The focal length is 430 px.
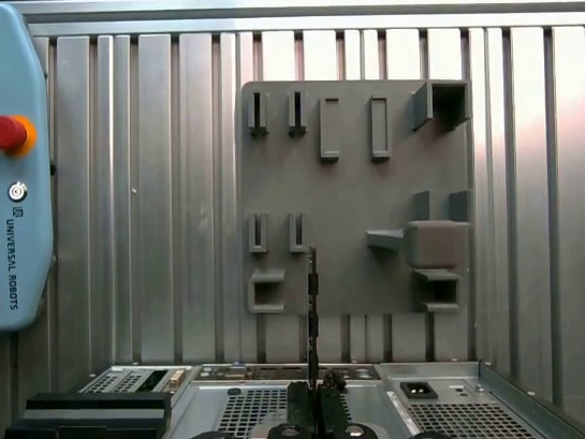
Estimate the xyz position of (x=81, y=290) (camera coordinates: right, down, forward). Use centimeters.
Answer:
(-20.0, 6.7, 39.7)

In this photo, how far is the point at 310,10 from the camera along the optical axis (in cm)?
40.8

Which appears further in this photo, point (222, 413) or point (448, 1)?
point (448, 1)

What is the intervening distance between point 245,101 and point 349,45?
0.113 metres

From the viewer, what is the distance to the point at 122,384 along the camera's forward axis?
339mm

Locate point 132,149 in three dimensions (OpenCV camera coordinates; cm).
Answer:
(-15.2, -6.6, 40.1)

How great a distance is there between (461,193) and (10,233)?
1.299 ft

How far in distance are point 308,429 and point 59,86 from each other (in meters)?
0.410

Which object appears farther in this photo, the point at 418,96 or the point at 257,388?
the point at 418,96

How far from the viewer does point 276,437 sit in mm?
109

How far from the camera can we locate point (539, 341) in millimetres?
397

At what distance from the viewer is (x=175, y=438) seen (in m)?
0.253

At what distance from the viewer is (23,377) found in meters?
0.394

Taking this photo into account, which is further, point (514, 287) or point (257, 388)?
point (514, 287)

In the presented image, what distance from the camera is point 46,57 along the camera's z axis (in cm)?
40.2

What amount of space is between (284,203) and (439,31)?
22.1cm

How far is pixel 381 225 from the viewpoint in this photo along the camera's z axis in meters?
0.396

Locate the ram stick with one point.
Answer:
(312, 313)
